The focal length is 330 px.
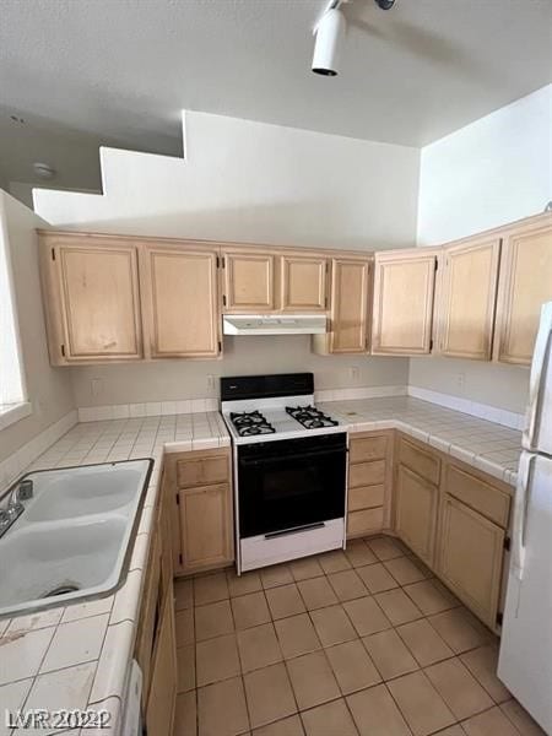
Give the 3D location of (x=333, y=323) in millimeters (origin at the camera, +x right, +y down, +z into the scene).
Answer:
(416, -326, 2439)

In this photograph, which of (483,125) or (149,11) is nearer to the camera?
(149,11)

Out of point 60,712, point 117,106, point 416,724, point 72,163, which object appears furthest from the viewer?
point 72,163

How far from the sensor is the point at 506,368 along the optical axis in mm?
2211

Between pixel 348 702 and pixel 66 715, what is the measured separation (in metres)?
1.41

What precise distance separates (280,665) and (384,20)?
3012 mm

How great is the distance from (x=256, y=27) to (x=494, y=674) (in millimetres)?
3176

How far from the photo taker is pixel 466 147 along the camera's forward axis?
237 centimetres

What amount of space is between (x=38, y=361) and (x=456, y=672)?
2.62 m

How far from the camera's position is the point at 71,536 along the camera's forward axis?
121 centimetres

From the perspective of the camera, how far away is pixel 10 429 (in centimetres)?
152

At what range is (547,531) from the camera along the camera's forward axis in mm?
1259

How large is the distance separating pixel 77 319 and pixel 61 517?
1094 mm

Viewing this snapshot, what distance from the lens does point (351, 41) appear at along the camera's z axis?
1587 mm

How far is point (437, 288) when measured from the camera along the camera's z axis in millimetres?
2287

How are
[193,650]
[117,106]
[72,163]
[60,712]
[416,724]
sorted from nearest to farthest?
[60,712], [416,724], [193,650], [117,106], [72,163]

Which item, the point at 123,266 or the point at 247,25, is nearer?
the point at 247,25

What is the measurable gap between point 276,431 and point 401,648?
4.22 feet

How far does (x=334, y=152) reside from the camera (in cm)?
256

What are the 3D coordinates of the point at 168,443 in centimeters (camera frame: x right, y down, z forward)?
(-62, 44, 194)

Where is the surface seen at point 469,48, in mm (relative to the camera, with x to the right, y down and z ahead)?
(942, -1558, 1631)

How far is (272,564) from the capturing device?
7.36ft

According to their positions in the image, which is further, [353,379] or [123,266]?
[353,379]
